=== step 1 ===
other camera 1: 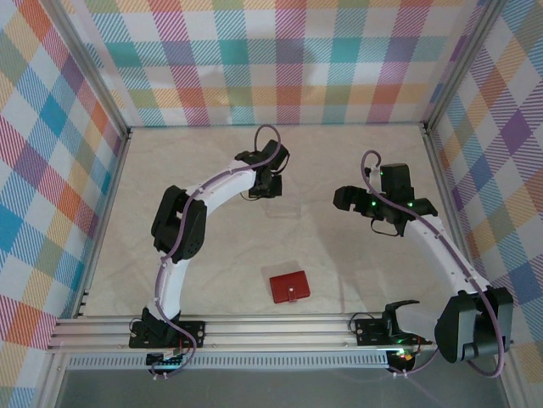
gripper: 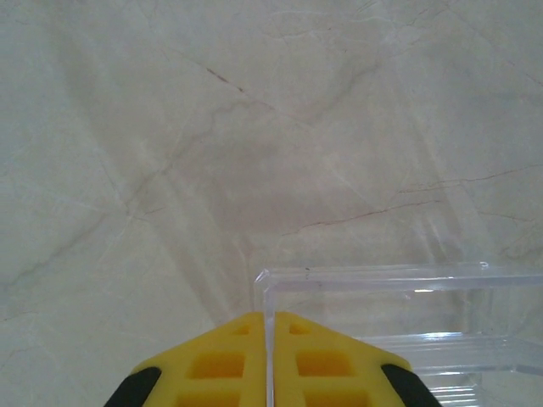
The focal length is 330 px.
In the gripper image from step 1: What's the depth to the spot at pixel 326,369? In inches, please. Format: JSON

{"estimate_in": 2.9}

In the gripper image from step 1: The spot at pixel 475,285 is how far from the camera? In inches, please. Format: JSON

{"estimate_in": 6.1}

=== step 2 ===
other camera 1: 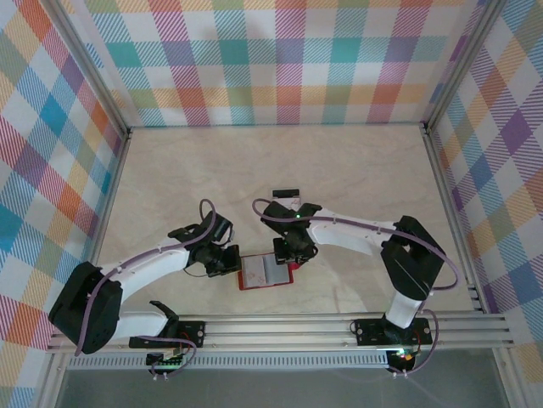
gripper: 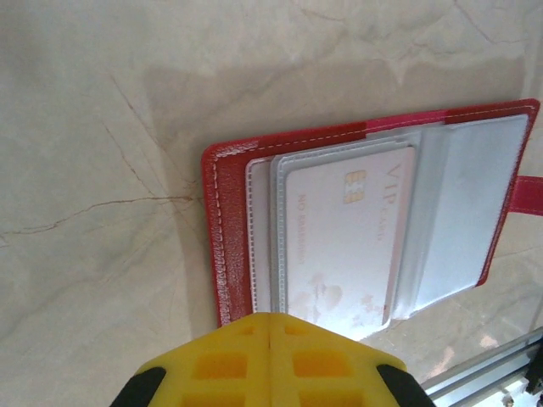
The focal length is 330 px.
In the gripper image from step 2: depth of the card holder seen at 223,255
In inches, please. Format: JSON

{"estimate_in": 4.2}

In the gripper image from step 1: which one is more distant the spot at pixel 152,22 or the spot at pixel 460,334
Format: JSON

{"estimate": "spot at pixel 460,334"}

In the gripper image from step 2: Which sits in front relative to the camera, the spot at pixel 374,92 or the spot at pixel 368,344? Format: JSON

{"estimate": "spot at pixel 374,92"}

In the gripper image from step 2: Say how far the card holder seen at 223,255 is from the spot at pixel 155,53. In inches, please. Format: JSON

{"estimate_in": 2.4}

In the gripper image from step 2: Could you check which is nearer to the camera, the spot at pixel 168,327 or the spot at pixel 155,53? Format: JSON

{"estimate": "spot at pixel 155,53"}

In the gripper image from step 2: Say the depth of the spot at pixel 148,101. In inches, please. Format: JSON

{"estimate_in": 3.3}

